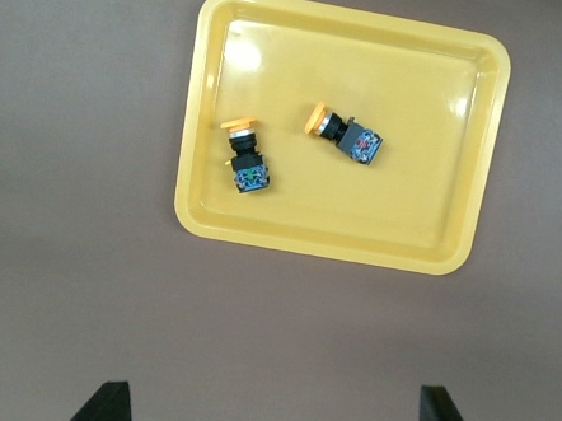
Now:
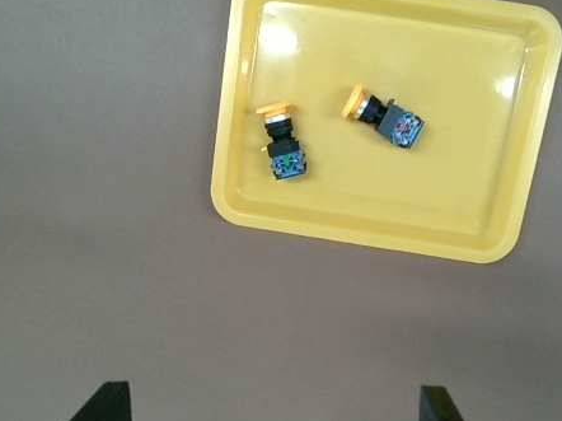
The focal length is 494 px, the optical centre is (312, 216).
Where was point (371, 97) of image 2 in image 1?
[333, 114]
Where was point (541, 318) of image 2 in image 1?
[492, 327]
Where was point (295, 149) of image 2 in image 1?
[258, 163]
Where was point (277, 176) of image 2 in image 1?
[241, 189]
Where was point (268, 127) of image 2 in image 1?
[233, 142]
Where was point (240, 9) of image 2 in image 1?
[207, 27]
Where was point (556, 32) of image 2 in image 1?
[504, 59]
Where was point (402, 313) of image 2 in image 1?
[361, 323]
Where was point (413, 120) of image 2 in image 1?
[372, 137]
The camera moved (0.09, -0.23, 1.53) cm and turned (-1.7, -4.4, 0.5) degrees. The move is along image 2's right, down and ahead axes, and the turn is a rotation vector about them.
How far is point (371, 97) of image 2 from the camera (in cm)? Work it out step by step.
In image 1: (333, 114)
Lens distortion: small
With the camera's turn undone = (333, 114) rotated by (1.7, 4.4, -0.5) degrees = (371, 98)
Shift in y = 98 − 97 = 1 px, too small to triangulate
Estimated depth ≈ 50.2 cm
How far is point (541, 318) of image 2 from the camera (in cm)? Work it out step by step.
In image 1: (492, 327)
Lens distortion: small
With the camera's turn undone = (492, 327) rotated by (1.7, 4.4, -0.5) degrees = (536, 313)
Shift in x = 536 − 541 = -5 px, too small to triangulate
Estimated depth ≈ 56.2 cm
